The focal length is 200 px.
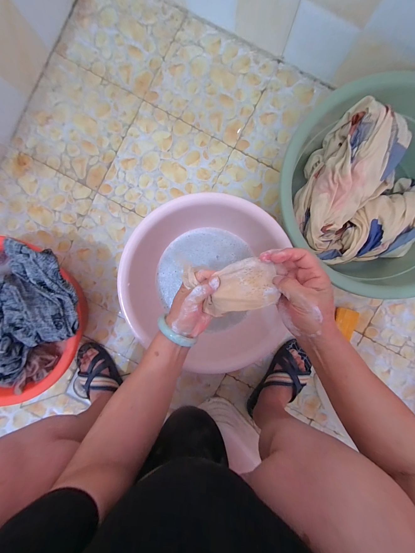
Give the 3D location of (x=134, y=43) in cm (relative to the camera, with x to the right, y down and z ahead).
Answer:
(-20.2, -64.8, 56.6)

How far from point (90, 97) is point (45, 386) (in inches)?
30.41

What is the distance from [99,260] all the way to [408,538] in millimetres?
697

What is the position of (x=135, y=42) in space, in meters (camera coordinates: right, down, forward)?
(-0.200, -0.650, 0.565)

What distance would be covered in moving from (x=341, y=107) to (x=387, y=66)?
14.1 cm

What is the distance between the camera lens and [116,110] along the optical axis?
1.895ft

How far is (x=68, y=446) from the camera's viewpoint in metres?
0.27

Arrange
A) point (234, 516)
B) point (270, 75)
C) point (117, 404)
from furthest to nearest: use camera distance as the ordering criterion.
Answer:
point (270, 75) → point (234, 516) → point (117, 404)

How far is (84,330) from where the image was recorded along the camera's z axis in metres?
0.60

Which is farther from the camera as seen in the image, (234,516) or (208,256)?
(208,256)

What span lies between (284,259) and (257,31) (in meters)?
0.66

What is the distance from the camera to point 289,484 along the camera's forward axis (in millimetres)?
203

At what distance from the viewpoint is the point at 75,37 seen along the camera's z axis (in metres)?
0.57

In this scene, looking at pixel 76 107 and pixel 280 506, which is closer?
pixel 280 506

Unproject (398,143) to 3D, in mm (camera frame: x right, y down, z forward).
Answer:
(407, -285, 434)

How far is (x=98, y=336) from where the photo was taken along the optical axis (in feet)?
2.00

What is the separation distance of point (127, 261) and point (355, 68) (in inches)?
28.19

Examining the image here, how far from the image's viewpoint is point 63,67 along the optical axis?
57.5 cm

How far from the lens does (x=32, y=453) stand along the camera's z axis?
23.9cm

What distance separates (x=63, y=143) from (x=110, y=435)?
729 mm

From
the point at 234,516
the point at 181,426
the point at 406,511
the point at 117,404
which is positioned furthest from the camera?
the point at 181,426

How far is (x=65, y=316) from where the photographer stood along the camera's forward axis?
0.43 m

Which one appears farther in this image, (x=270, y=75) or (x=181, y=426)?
(x=270, y=75)
